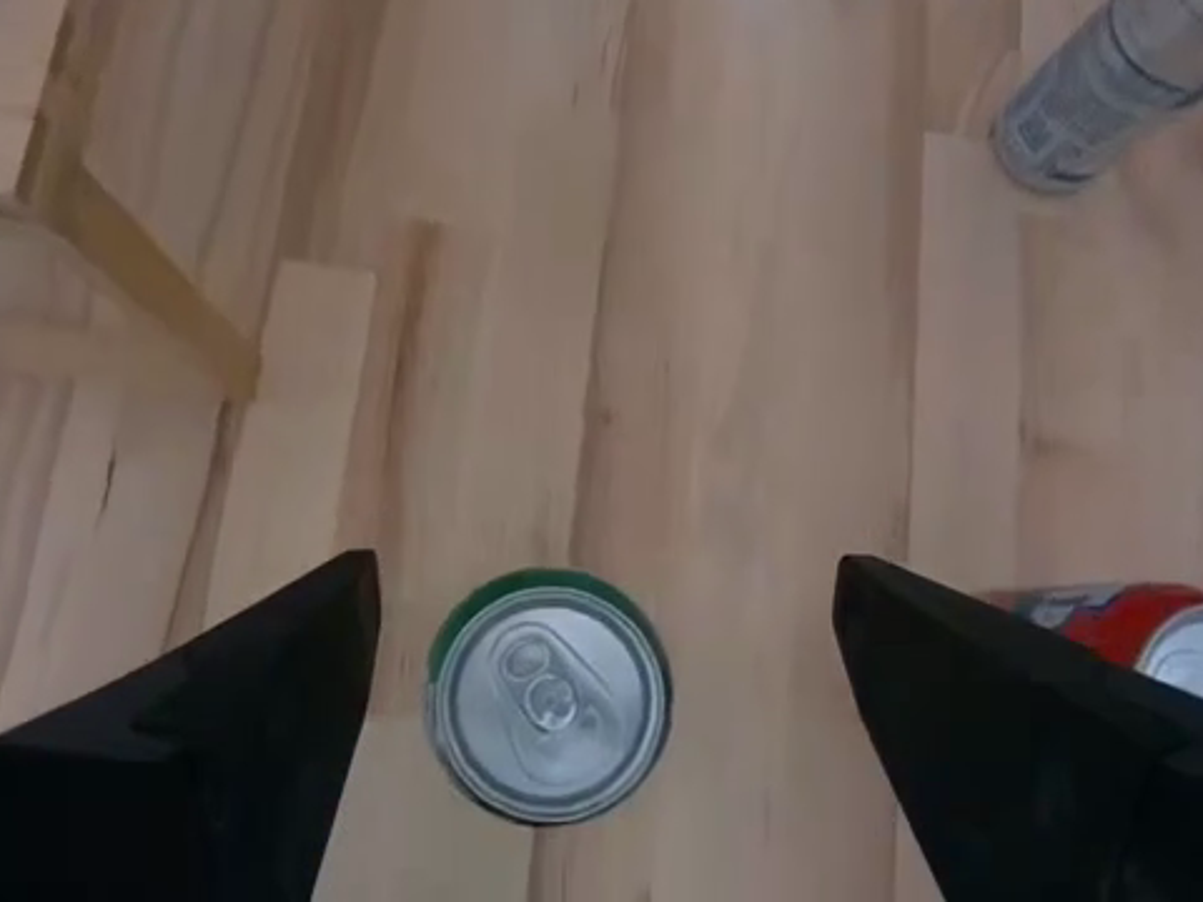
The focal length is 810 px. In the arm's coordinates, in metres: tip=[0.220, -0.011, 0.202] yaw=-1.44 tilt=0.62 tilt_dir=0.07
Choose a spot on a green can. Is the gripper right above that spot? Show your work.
Green can: at (550, 697)
Going straight down, the gripper lands at: (580, 639)
Gap right in the image ~ -0.008 m
Gap up in the image ~ -0.013 m
Image right, in the arm's axes = (cos(yaw), sin(yaw)) = (cos(-1.44), sin(-1.44)) = (0.130, -0.991)
Image up, in the arm's axes = (-sin(yaw), cos(yaw)) = (0.991, 0.130)
Move = gap right * image right + gap up * image up = -0.008 * (0.130, -0.991) + (-0.013) * (0.991, 0.130) = (-0.014, 0.006) m
Target = tip + move = (0.220, -0.011) + (-0.014, 0.006) = (0.206, -0.005) m
Length of the move = sqrt((-0.014)**2 + 0.006**2) = 0.015 m
Lined up (within 0.02 m)? 0.015 < 0.02, so yes
